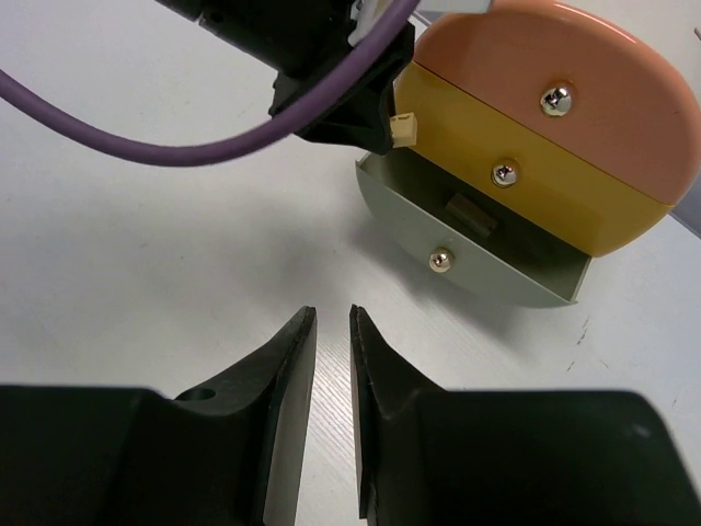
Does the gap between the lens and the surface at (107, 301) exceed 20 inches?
nope
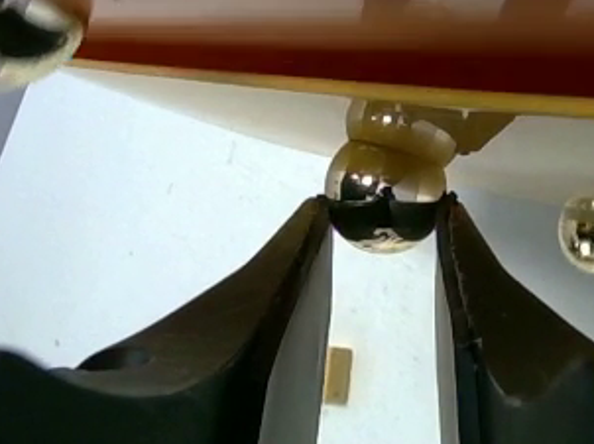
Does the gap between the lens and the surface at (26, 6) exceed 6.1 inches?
nope
